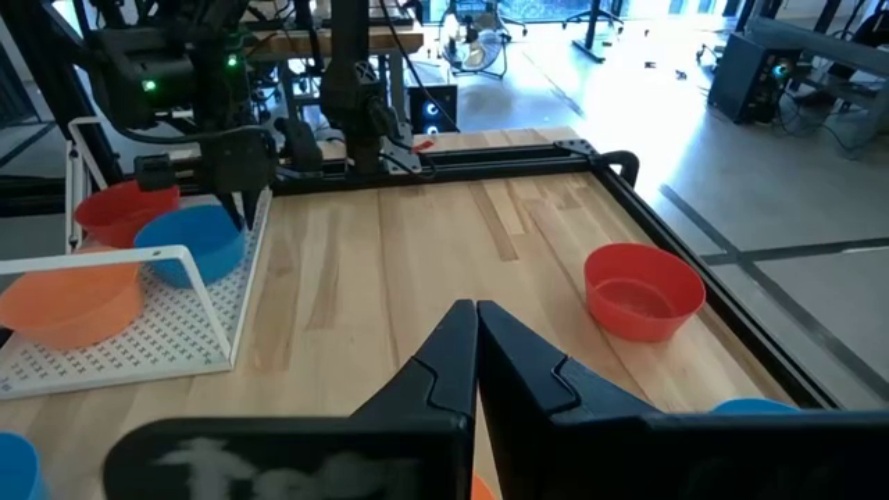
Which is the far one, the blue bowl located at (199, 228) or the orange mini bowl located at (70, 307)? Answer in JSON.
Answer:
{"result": "blue bowl"}
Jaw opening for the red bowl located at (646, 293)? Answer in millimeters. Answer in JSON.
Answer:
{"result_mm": 116}
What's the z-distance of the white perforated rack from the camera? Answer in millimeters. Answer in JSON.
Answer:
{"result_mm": 451}
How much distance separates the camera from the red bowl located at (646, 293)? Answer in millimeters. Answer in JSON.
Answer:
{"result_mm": 510}
